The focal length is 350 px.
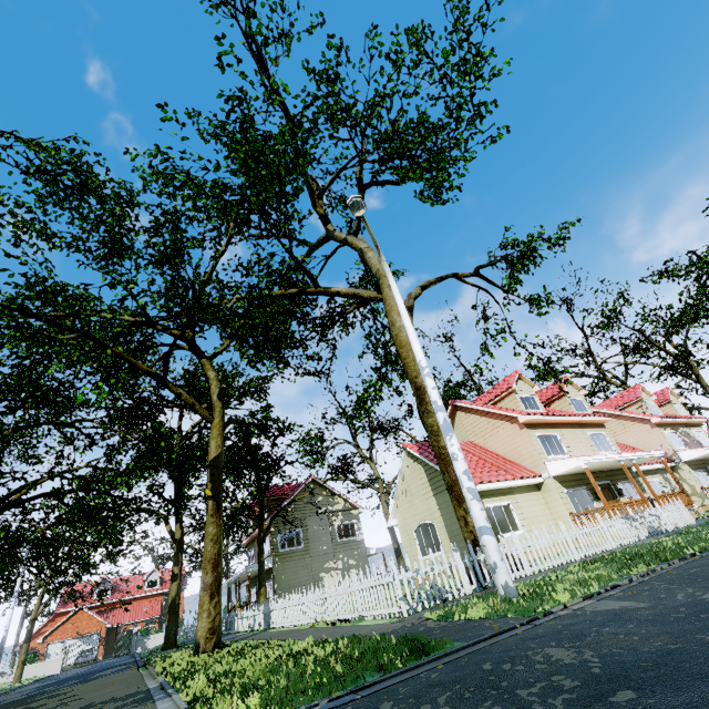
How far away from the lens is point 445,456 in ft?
42.2

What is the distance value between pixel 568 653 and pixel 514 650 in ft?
2.14

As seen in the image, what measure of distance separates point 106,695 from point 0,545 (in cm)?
1423

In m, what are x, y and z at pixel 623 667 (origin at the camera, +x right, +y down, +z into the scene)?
(1.82, 2.12, 2.40)

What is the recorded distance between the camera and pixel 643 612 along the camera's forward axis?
367cm

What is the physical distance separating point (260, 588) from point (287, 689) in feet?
69.3

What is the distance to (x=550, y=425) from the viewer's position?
66.6 ft

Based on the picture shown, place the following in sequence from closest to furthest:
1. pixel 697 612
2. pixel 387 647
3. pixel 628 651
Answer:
1. pixel 628 651
2. pixel 697 612
3. pixel 387 647

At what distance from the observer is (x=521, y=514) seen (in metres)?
16.7

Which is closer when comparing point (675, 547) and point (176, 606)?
point (675, 547)

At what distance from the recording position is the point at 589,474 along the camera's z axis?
16.3 meters

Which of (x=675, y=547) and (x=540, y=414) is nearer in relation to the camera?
(x=675, y=547)

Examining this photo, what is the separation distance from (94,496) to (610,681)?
18.6 metres

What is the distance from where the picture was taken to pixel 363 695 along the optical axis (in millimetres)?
3209

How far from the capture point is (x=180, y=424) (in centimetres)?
3027

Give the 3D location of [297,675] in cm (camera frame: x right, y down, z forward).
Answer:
(-68, 381, 421)

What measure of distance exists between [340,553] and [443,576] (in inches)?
924

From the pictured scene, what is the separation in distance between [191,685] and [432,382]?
22.6ft

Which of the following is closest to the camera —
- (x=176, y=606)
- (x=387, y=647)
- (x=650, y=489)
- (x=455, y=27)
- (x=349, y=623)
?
(x=387, y=647)

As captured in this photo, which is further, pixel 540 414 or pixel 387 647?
pixel 540 414

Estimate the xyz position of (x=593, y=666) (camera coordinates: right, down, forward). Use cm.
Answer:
(172, 224, 255)

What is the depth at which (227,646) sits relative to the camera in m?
11.7

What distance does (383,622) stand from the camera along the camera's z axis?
7.95m
